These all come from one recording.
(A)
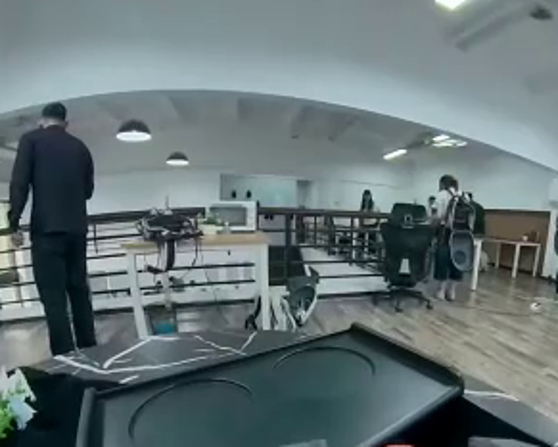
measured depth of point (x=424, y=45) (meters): 3.23
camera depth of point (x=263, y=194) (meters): 5.83
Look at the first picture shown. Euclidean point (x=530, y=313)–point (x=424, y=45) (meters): 3.53
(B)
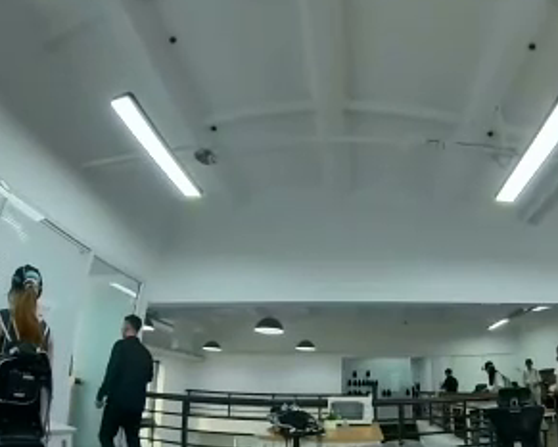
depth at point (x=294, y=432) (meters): 1.74
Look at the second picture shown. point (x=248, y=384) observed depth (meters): 4.77
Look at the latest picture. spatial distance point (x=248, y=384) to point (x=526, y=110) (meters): 5.65
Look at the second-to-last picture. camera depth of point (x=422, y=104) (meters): 3.25
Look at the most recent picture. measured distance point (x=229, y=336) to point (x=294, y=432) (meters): 3.79
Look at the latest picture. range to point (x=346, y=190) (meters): 3.93
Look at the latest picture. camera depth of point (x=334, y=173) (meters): 3.72
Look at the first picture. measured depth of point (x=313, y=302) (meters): 2.39
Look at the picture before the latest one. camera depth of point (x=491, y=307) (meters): 2.47
